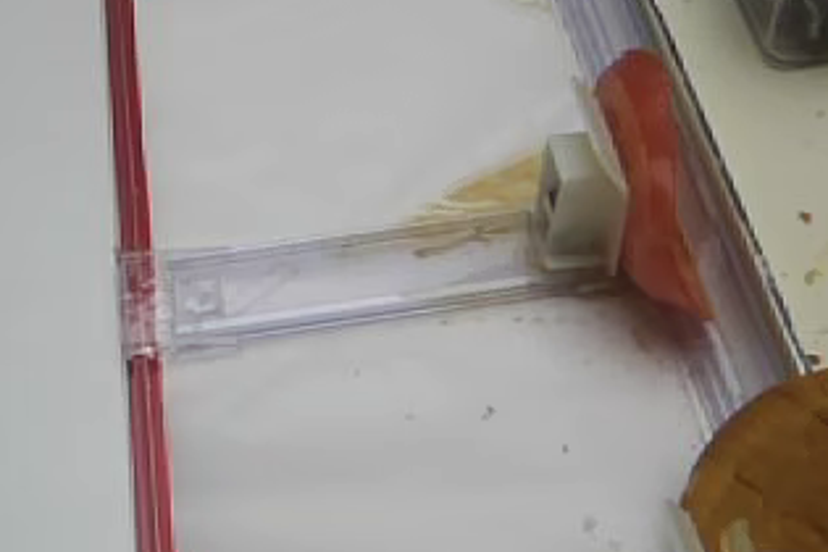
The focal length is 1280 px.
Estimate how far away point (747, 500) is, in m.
0.324
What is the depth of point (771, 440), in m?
0.325
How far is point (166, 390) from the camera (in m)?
0.391
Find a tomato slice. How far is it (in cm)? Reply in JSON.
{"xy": [634, 88], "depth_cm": 37.7}
